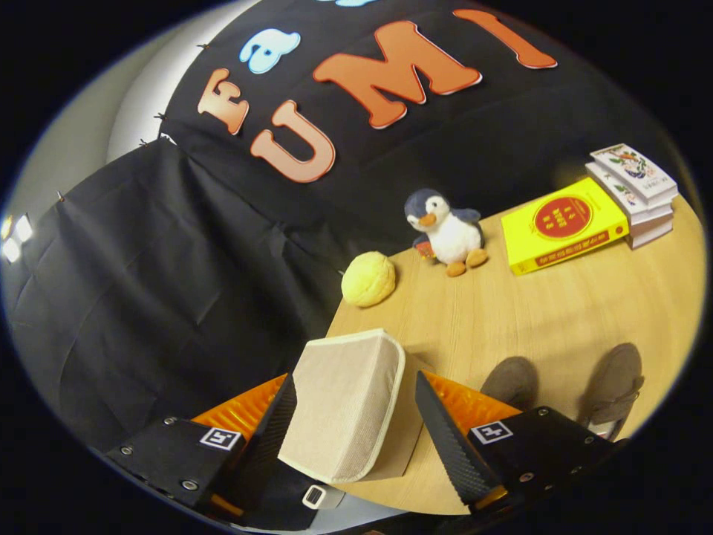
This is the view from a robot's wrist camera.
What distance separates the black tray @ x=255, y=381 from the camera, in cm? black tray not visible
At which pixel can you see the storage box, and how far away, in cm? x=347, y=406, 25.5 cm
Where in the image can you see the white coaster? not in the image
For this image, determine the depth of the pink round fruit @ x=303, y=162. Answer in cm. pink round fruit not found
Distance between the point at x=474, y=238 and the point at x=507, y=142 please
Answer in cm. 34.8
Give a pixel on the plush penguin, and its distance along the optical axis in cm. x=448, y=229, 51.8 cm
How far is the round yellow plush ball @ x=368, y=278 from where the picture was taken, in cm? 64.0
